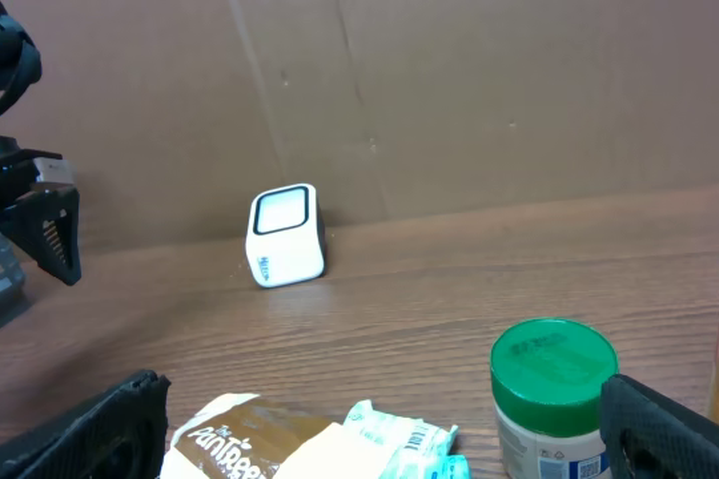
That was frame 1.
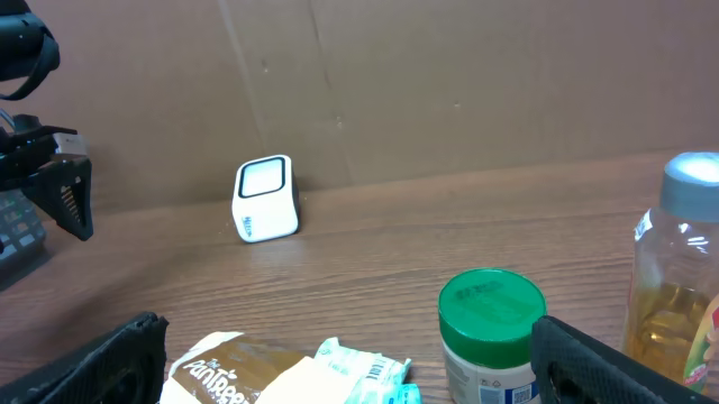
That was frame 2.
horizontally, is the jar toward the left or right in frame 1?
Right
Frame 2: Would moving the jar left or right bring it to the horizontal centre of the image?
Left
